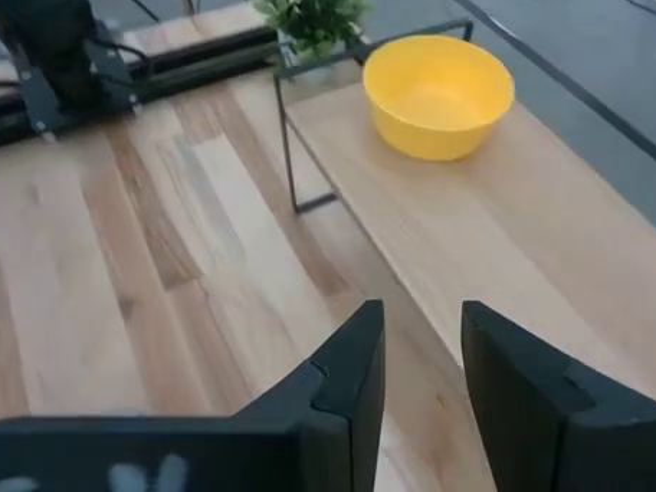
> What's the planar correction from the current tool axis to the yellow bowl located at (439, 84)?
Right: 0.042 m / up: 0.037 m.
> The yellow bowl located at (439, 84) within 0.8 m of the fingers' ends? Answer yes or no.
Yes.
